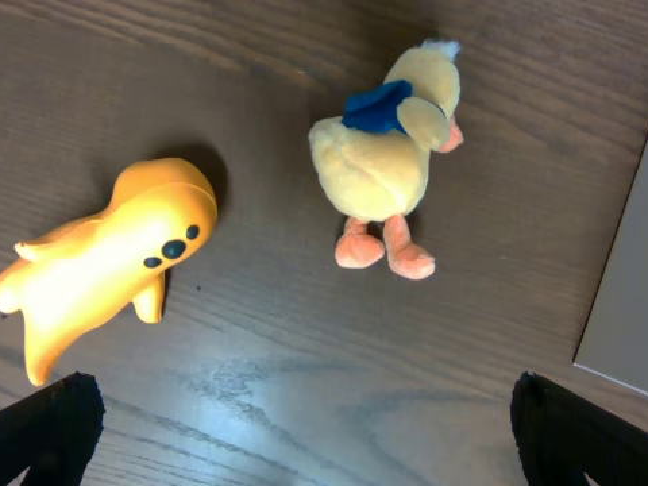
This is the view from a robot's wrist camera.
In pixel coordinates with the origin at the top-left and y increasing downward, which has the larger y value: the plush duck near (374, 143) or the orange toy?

the orange toy

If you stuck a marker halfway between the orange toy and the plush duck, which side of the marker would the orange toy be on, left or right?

left

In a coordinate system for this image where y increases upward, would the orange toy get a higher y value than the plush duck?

no

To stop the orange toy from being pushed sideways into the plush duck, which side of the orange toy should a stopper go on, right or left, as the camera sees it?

right

